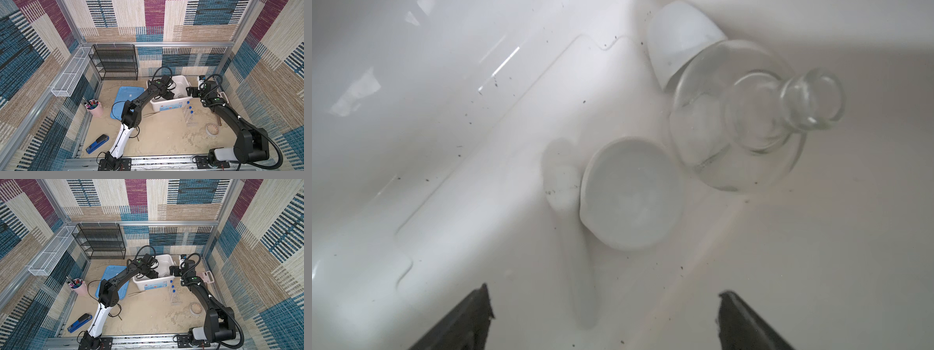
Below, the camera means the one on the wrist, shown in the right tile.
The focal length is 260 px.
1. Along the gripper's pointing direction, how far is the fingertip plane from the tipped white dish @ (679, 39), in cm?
9.6 centimetres ahead.
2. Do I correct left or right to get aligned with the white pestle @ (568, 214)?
Easy: left.
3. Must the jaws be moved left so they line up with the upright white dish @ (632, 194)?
No
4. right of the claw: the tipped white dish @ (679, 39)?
Yes
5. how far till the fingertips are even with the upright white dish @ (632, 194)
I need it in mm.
Approx. 70 millimetres.
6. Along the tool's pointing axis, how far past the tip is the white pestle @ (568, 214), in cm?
The white pestle @ (568, 214): 6.8 centimetres.
